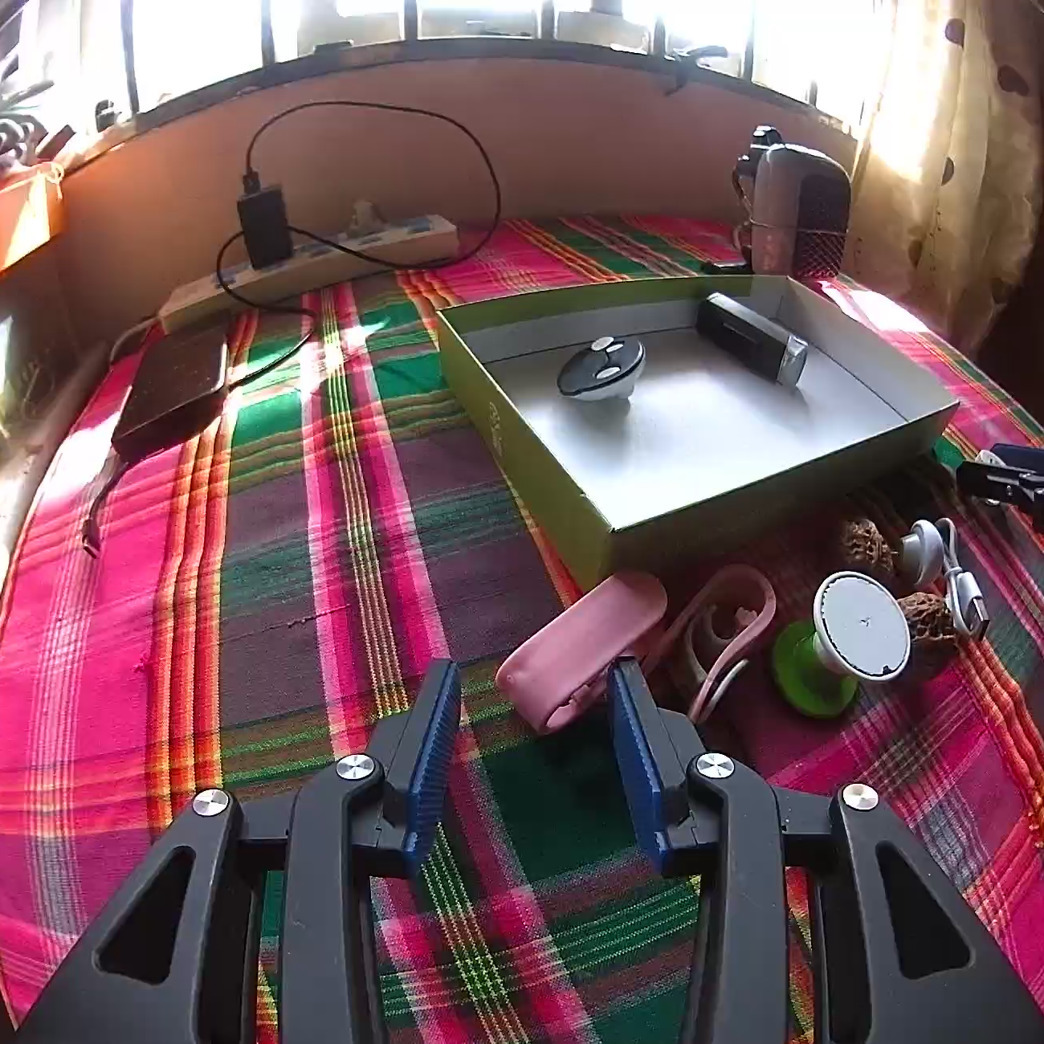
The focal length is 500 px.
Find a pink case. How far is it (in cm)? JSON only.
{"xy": [552, 672], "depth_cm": 11.5}
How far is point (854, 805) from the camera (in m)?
0.061
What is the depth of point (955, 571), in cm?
14.7
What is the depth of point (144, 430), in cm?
19.5
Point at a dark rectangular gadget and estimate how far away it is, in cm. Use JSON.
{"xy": [752, 339], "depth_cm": 22.7}
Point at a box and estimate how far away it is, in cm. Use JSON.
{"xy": [712, 450], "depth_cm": 19.6}
